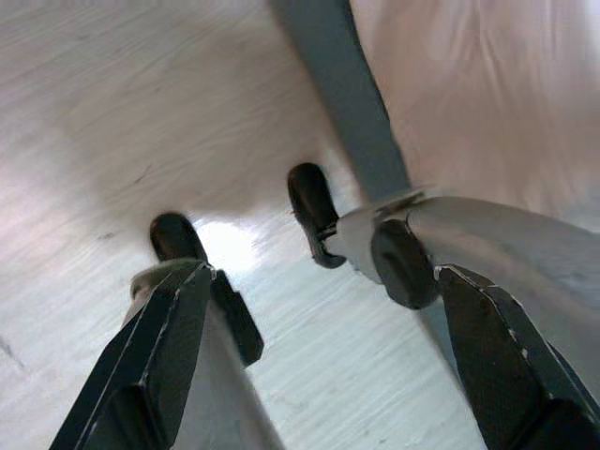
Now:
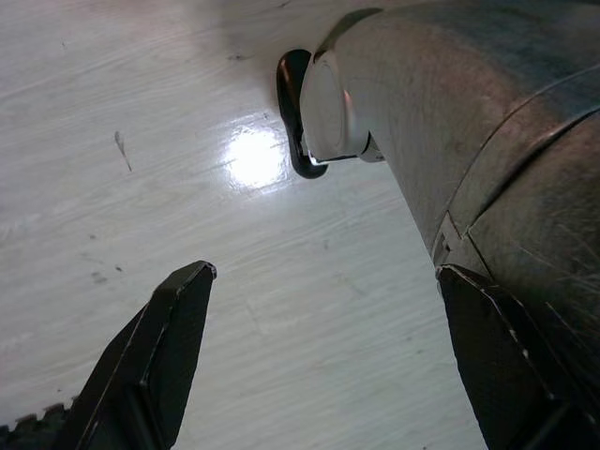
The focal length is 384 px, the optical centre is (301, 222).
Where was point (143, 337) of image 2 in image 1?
on the gripper
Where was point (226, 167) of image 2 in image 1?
hidden
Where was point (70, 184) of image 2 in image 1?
out of view
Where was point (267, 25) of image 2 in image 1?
[128, 200]
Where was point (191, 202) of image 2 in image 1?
hidden
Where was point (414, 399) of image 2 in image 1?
out of view
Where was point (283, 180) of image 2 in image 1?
hidden
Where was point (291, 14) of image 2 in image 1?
[148, 184]
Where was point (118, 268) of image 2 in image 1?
out of view
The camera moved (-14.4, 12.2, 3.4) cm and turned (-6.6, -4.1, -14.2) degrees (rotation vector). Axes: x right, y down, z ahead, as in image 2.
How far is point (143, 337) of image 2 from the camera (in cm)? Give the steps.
In image 1: it moves with the camera, so can't triangulate
Depth: about 7.5 cm
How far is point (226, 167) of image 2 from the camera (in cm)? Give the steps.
In image 1: hidden, so can't triangulate
Depth: about 58.6 cm
